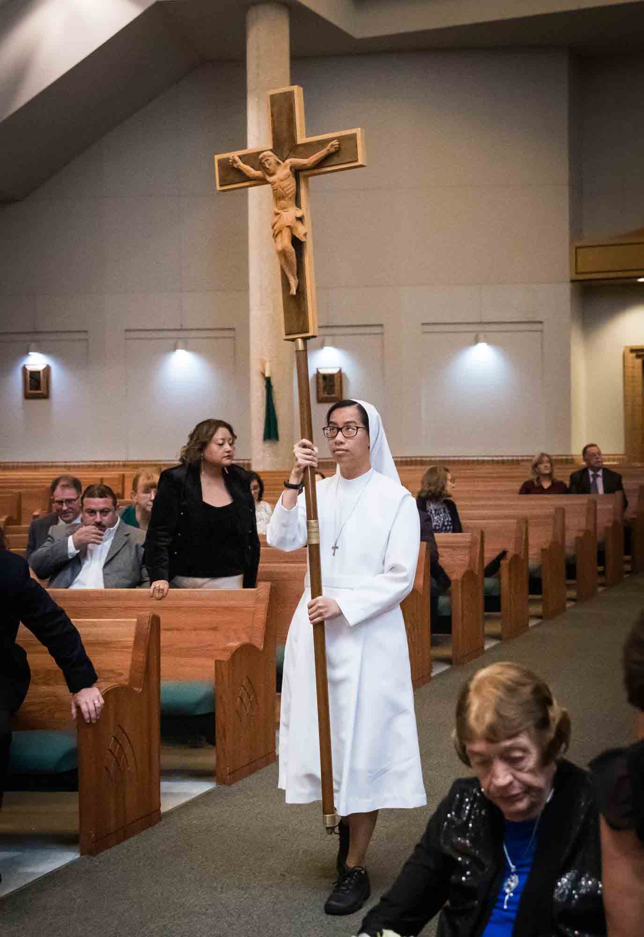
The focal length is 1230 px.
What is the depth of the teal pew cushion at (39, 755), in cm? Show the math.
Opposite edges: (10, 752), (76, 752)
Physical size ≈ 22.8 cm
Size in the image = 76 − 10 = 66 px
Depth = focal length × physical size / size in the image = 1230 × 22.8 / 66 = 424.9 cm
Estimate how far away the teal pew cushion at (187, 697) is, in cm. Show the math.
Opposite edges: (160, 699), (214, 699)
Physical size ≈ 22.8 cm
Size in the image = 214 − 160 = 54 px
Depth = focal length × physical size / size in the image = 1230 × 22.8 / 54 = 519.3 cm
